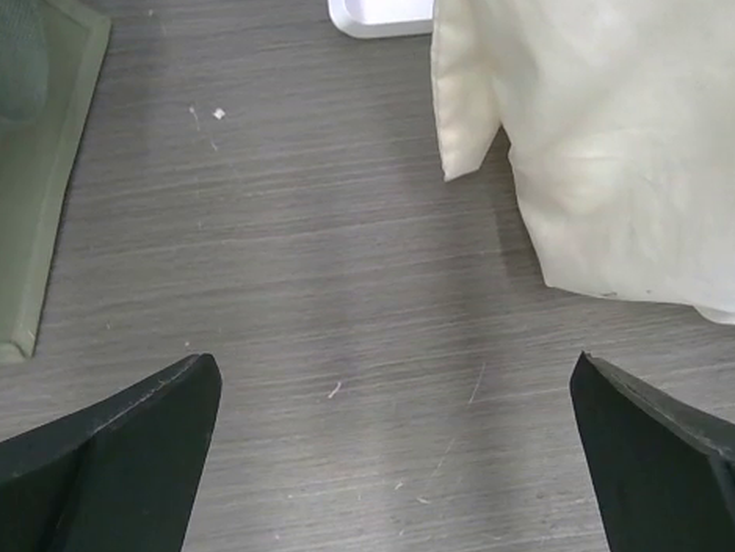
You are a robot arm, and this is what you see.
Checking: how far is the spot at (160, 319) from my camera right now? Answer: 41.2 cm
Checking: how far is the spot at (666, 331) from my camera right now? Answer: 39.9 cm
Checking: how far is the spot at (666, 177) from my camera right now? Answer: 26.5 cm
